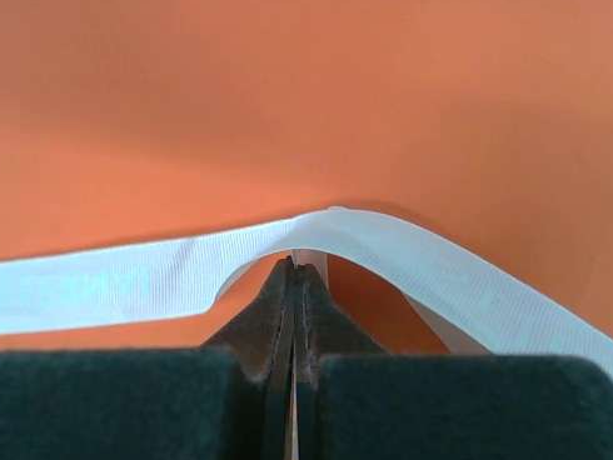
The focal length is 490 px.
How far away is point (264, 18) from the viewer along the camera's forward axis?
0.550 feet

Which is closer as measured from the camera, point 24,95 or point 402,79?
point 402,79

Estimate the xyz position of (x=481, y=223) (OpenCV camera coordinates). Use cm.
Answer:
(4.9, -0.2, 13.9)

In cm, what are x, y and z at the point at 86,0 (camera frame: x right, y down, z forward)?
(-8.3, -8.7, 18.1)

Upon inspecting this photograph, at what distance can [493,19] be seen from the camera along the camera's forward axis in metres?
0.14

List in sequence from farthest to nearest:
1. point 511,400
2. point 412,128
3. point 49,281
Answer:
point 49,281
point 412,128
point 511,400

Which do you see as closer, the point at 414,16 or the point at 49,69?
the point at 414,16

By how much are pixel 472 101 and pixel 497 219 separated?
0.115ft

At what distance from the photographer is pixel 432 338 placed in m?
0.14

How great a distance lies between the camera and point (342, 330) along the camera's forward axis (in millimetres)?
93

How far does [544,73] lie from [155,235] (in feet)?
0.42

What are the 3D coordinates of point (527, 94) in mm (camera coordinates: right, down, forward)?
(62, -38, 137)

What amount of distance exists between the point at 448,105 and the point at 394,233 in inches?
1.67

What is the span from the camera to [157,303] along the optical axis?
0.521 ft

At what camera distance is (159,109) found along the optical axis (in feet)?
0.56

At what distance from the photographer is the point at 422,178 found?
0.476 feet

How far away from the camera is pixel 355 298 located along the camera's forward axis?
144 millimetres

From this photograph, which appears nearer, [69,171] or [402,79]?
[402,79]

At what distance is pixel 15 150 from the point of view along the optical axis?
7.12 inches

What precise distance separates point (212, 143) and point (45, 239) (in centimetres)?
6.9

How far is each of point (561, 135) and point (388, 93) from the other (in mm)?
51

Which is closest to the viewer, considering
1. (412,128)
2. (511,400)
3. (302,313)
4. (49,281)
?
(511,400)

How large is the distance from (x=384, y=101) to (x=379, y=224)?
40mm
